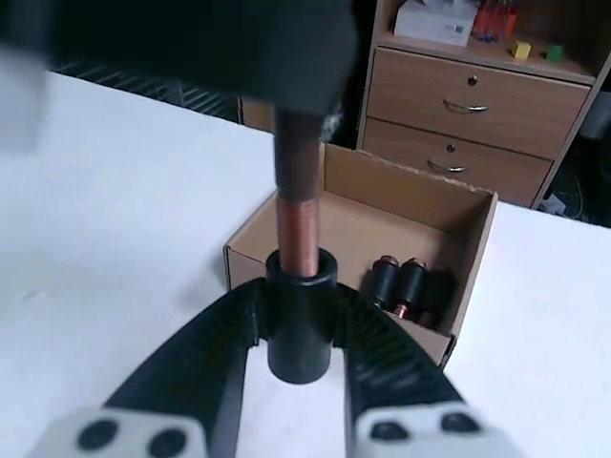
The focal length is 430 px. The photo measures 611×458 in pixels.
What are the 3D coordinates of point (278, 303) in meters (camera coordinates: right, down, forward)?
(-0.010, 0.020, 0.115)

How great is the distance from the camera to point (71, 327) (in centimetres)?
28.5

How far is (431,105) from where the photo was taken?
1145mm

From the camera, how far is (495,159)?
1155mm

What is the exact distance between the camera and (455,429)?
7.6 centimetres

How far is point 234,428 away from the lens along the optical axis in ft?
0.314

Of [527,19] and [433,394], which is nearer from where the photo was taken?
[433,394]

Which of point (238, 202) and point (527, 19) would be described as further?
point (527, 19)

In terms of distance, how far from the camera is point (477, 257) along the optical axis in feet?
0.936

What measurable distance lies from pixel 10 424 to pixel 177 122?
35.4 cm

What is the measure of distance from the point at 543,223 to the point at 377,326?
0.350 metres

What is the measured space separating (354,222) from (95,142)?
11.44 inches

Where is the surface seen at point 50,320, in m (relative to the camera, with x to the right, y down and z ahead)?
(-0.176, 0.061, 0.288)

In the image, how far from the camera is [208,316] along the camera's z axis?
4.36 inches

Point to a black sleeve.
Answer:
(301, 325)

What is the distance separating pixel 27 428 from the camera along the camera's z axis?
0.769 feet

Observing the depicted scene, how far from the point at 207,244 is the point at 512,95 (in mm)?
944

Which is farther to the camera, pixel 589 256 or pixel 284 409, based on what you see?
pixel 589 256
